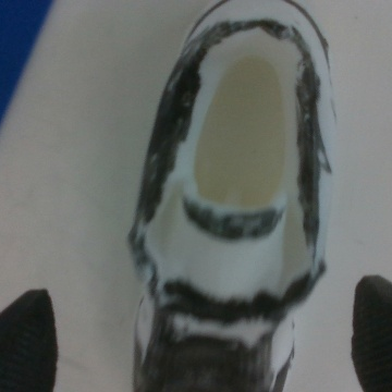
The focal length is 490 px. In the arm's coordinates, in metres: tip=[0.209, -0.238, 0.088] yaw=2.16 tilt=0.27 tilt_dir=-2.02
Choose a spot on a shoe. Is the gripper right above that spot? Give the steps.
Shoe: at (235, 207)
Spot straight below the gripper: (215, 306)
Offset right in the image ~ 0.006 m
Offset up in the image ~ 0.025 m
Image right, in the arm's axes = (cos(yaw), sin(yaw)) = (cos(2.16), sin(2.16)) = (-0.556, 0.831)
Image up, in the arm's axes = (-sin(yaw), cos(yaw)) = (-0.831, -0.556)
Move = offset right * image right + offset up * image up = 0.006 * (-0.556, 0.831) + 0.025 * (-0.831, -0.556) = (-0.024, -0.009) m
Target = tip + move = (0.209, -0.238) + (-0.024, -0.009) = (0.185, -0.247) m
Distance to move = sqrt((-0.024)**2 + (-0.009)**2) = 0.026 m
Lined up (within 0.02 m)? 0.026 >= 0.02, so no
